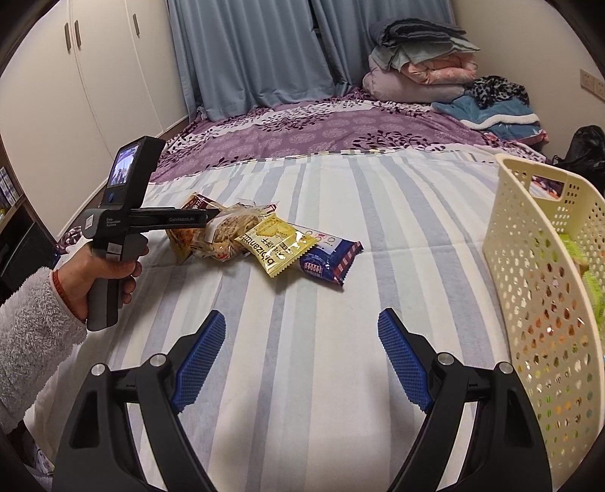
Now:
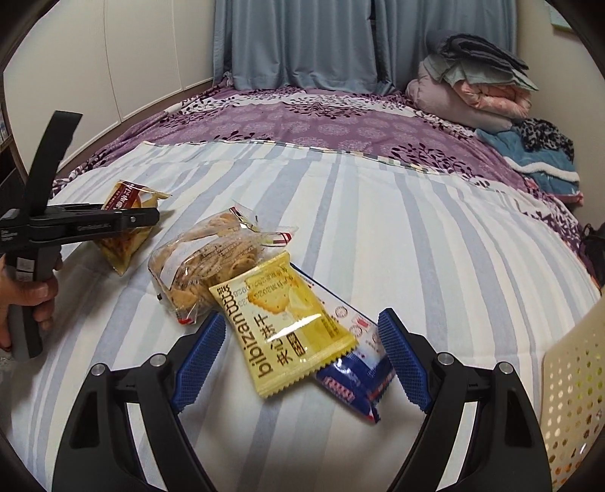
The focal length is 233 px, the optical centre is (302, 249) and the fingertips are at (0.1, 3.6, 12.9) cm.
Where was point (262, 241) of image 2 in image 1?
[260, 214]
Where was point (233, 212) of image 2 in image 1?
[238, 205]
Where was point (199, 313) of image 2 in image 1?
[231, 254]
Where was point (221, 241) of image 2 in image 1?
[236, 215]
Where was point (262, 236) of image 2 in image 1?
[259, 210]
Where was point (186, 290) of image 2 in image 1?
[221, 242]
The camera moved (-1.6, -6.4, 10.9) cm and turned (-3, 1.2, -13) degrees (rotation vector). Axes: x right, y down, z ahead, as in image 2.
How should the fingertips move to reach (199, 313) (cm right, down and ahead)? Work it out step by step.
Same point in image 1: (231, 254)
Lens distortion: significant, but it mostly cancels in the depth
Without the rotation = (231, 254) rotated by (3, -1.2, 13) degrees = (228, 225)
Disparity in y = 225 - 313 = -88 px
Pixels from centre = 225 - 249 = -24 px
Depth = (focal length * move down - pixels from centre * move ahead) / disparity = (233 * (-6.4) - (-24) * 10.9) / (-88) = (-1491.2 - (-261.6)) / (-88) = -1229.6 / (-88) = 14.0 cm
Right of the camera ~ -6.8 cm
Down from the camera ~ 4.3 cm
From the fingertips = (right, down, depth) - fingertips = (-6.8, 4.3, 14.0) - (0.1, 3.6, 12.9) = (-6.9, 0.7, 1.1) cm
Would closing now pinch that exact spot? no
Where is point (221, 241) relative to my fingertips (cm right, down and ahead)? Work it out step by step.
Same point in image 1: (236, 215)
Lens distortion: small
Without the rotation = (236, 215) rotated by (3, -1.2, 13) degrees = (241, 187)
Disparity in y = 187 - 241 = -54 px
Pixels from centre = 187 - 249 = -62 px
Depth = (focal length * move down - pixels from centre * move ahead) / disparity = (233 * (-6.4) - (-62) * 10.9) / (-54) = (-1491.2 - (-675.8)) / (-54) = -815.4 / (-54) = 15.1 cm
Right of the camera ~ -5.4 cm
Down from the camera ~ -0.5 cm
From the fingertips = (right, down, depth) - fingertips = (-5.4, -0.5, 15.1) - (0.1, 3.6, 12.9) = (-5.5, -4.1, 2.2) cm
Would closing now pinch that exact spot? no
